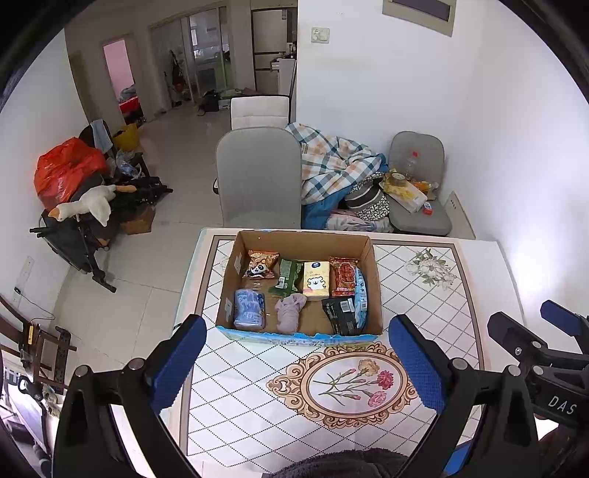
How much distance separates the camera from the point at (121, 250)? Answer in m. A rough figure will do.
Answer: Maybe 1.4 m.
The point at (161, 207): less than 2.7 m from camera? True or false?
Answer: true
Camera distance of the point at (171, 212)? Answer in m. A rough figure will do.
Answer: That's 1.7 m.
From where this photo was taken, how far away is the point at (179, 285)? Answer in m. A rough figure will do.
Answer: 1.3 m, roughly.
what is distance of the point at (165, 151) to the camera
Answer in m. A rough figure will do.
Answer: Somewhere near 2.3 m.
